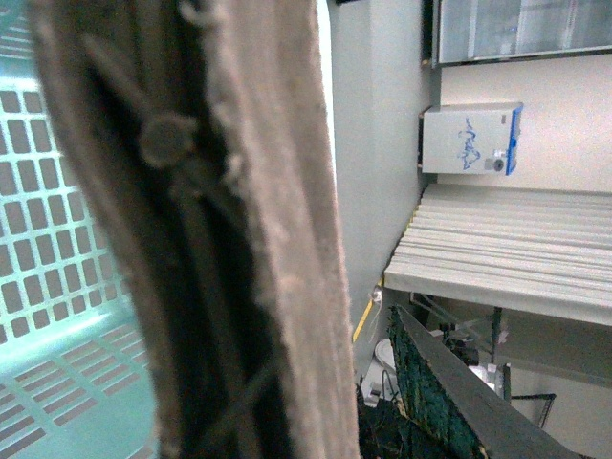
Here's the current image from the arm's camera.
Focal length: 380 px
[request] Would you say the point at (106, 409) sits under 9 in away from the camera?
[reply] No
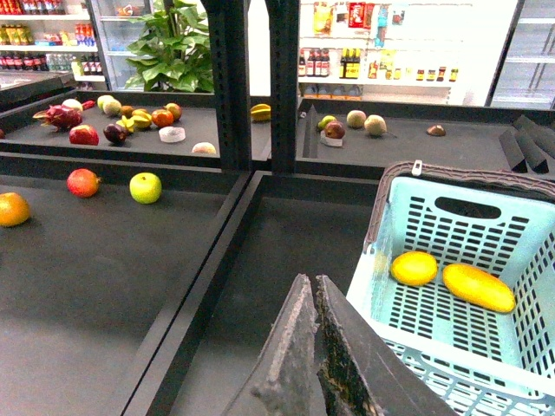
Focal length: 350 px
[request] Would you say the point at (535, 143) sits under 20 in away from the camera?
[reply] No
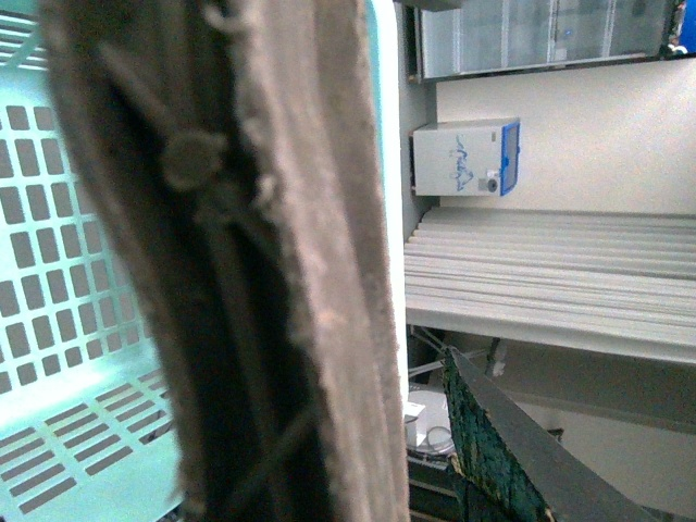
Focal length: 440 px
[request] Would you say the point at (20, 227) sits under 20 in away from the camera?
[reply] Yes
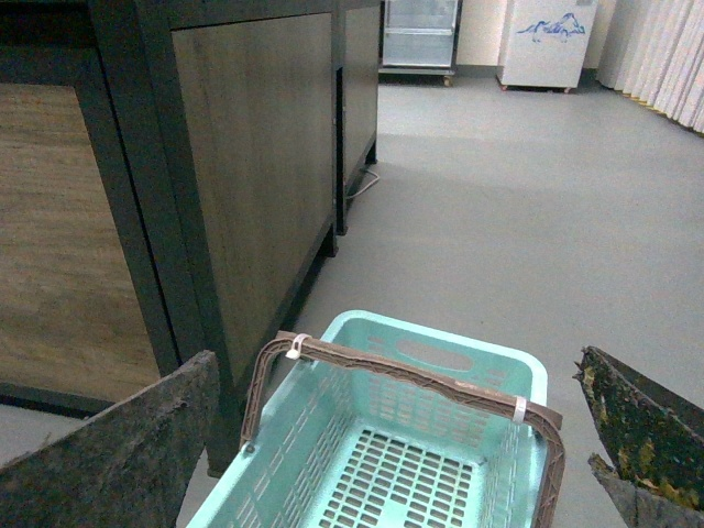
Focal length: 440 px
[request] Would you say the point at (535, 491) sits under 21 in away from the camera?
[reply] Yes
